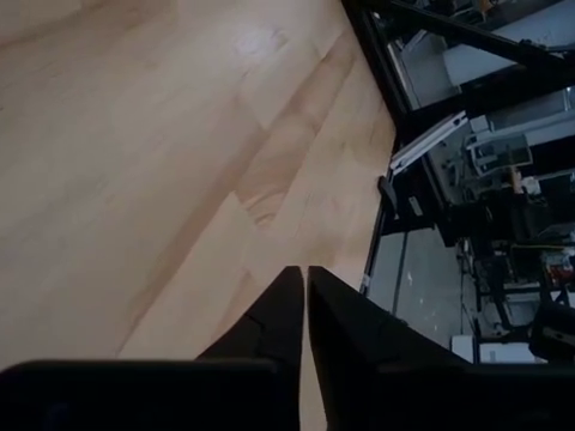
### From the camera, how far is the surface at <557, 175> in mm?
4395

### If I drew a straight line from the surface at <368, 42> to the surface at <557, 175>, how long would it be in mm?
4744

### What's the range from the camera to the surface at <179, 286> in mm?
230

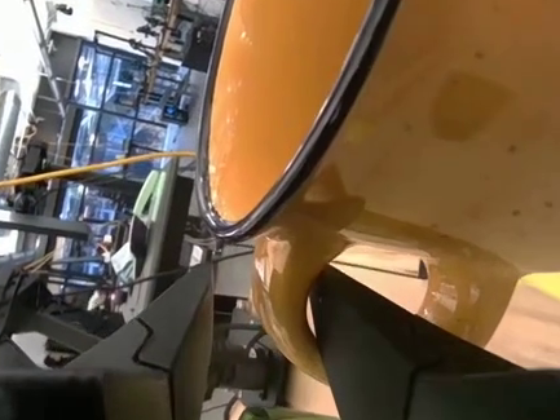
### From the camera, how far is the surface at <60, 111> in mm?
4546

### If I drew a straight line from the surface at <78, 40> to the surface at <352, 398>, how long would it be in mm?
5356

### What's the range from the camera to the surface at <117, 343> in mm?
63

